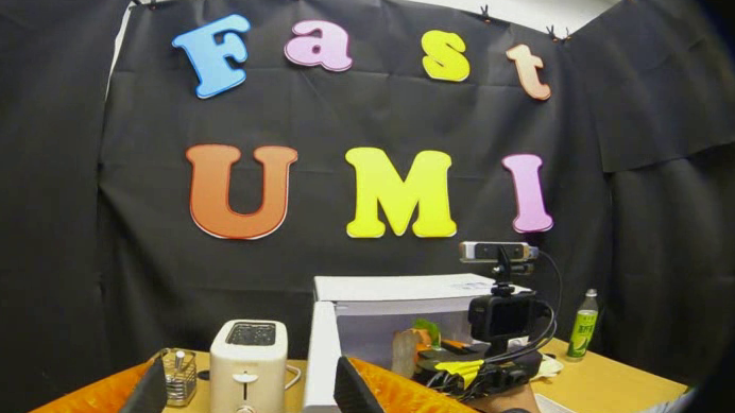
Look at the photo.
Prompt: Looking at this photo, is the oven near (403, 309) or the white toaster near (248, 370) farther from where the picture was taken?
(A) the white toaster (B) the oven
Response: (B) the oven

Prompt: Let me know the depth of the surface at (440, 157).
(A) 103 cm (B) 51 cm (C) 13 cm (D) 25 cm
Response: (A) 103 cm

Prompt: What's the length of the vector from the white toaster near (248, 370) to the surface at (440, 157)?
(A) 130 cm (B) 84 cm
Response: (B) 84 cm

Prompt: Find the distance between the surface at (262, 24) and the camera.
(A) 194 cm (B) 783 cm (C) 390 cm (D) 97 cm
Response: (D) 97 cm

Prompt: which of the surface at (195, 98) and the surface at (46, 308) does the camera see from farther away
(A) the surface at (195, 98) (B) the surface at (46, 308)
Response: (A) the surface at (195, 98)

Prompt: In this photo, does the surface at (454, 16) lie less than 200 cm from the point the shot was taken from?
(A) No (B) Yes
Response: (B) Yes

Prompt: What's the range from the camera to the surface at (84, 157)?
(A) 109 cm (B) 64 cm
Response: (B) 64 cm

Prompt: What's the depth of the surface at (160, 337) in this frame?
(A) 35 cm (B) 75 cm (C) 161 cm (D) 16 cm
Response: (B) 75 cm

